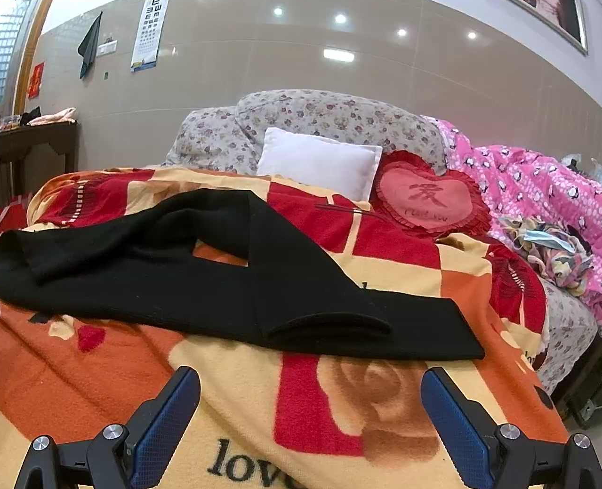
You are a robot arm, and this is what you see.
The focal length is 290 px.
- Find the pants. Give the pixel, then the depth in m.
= (210, 286), 0.269 m
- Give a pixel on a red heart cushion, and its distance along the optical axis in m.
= (431, 197), 0.881 m
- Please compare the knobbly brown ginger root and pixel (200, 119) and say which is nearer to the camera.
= Not in this picture
